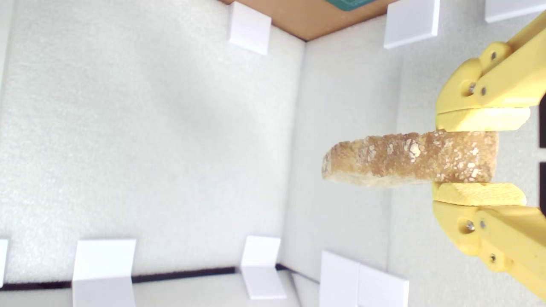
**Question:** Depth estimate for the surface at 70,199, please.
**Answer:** 43.7 centimetres

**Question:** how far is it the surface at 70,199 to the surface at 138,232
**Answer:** 10.7 centimetres

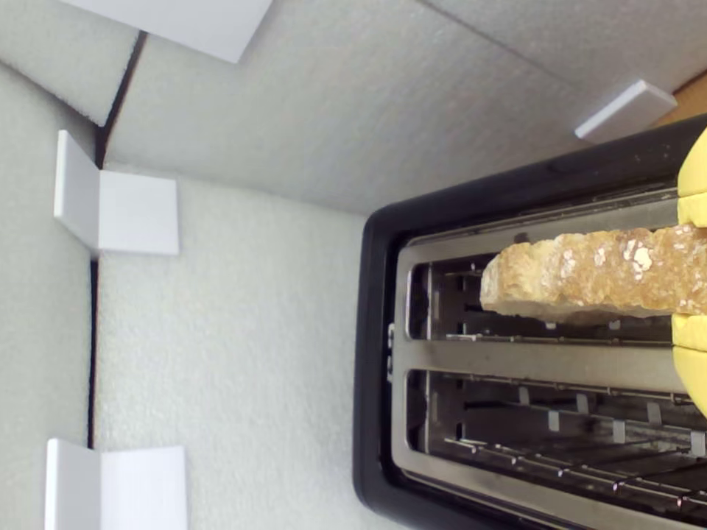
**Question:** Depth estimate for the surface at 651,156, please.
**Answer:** 26.3 centimetres

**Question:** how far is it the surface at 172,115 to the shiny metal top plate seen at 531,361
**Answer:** 35.2 centimetres

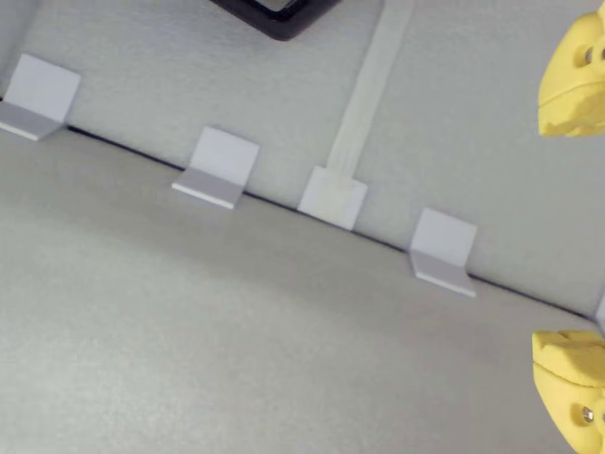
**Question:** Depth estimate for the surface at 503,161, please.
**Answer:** 66.2 centimetres

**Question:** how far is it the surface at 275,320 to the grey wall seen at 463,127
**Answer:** 39.4 centimetres

